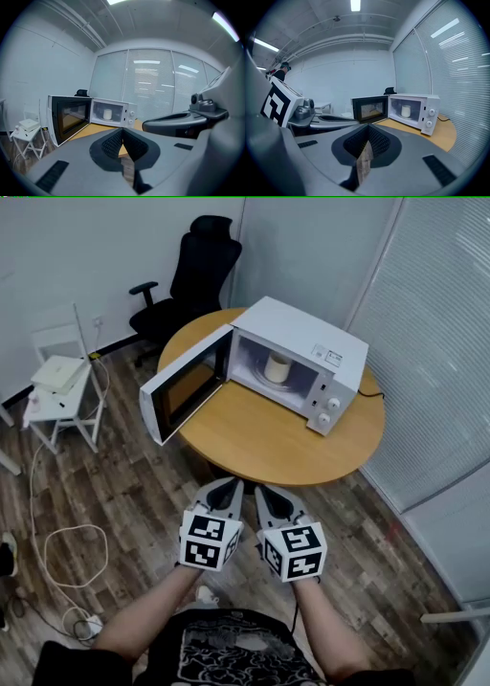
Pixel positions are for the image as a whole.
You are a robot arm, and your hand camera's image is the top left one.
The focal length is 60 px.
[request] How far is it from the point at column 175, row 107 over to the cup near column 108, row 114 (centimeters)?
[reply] Best guess: 126.2 centimeters.
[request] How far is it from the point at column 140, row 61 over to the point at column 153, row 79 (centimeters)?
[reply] Best guess: 54.0 centimeters.
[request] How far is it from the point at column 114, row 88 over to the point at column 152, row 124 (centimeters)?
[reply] Best guess: 141.3 centimeters.
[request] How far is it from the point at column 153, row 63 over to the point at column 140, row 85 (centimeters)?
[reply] Best guess: 63.0 centimeters.
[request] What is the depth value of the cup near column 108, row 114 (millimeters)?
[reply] Around 567 millimeters.
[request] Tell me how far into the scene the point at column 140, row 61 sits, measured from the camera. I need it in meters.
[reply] Somewhere near 1.240 meters.
